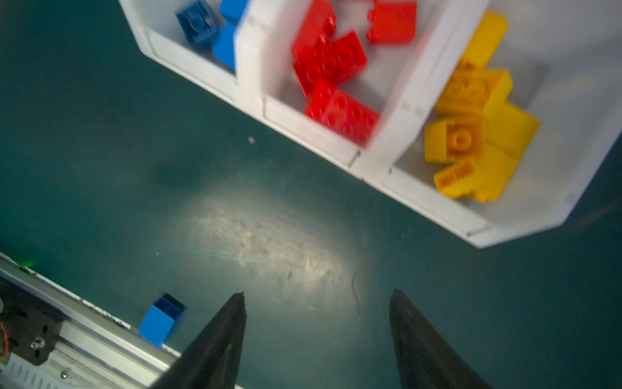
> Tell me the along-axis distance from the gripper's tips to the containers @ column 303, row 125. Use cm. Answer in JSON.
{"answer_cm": 12.9}
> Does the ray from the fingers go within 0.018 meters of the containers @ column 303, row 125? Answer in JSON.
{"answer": false}
